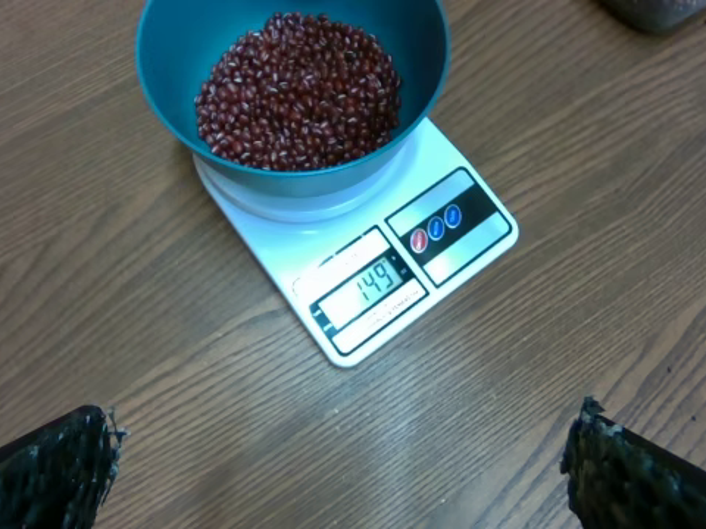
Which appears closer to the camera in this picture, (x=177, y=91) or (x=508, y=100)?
(x=177, y=91)

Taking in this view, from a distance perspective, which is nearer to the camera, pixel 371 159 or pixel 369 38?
pixel 371 159

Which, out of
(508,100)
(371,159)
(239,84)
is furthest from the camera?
(508,100)

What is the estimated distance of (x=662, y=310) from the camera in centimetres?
31.8

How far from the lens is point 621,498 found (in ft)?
0.264

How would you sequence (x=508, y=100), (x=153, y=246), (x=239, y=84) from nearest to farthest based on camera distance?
(x=239, y=84) < (x=153, y=246) < (x=508, y=100)

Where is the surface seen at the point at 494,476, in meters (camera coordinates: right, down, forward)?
(0.084, 0.126, 0.283)

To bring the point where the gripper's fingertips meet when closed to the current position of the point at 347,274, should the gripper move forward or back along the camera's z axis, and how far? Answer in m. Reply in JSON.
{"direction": "forward", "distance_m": 0.204}

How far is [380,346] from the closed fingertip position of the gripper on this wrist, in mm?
197

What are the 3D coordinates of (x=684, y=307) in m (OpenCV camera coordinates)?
(0.221, 0.029, 0.320)

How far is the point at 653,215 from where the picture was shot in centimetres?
34.0

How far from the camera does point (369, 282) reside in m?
0.299

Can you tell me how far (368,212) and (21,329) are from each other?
0.772 feet

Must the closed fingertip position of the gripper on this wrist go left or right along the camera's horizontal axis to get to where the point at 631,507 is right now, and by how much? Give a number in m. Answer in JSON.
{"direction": "right", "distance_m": 0.048}

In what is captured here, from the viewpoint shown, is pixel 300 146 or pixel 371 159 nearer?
pixel 371 159

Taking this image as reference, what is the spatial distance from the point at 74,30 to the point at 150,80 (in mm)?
199

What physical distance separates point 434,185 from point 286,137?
0.334 feet

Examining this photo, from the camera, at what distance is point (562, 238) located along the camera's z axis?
332 millimetres

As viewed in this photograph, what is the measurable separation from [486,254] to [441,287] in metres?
0.037

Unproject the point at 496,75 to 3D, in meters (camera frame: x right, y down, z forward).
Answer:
(0.112, -0.148, 0.374)

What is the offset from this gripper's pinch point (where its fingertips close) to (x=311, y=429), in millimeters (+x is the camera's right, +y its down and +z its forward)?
(-23, 66, 192)

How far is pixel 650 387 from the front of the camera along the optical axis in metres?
0.303

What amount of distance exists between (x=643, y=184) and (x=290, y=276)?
0.263 metres

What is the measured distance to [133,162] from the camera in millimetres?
341

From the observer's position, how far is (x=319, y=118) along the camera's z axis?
29.3 centimetres

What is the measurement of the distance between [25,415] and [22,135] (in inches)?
7.94

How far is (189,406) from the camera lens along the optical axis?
288 mm
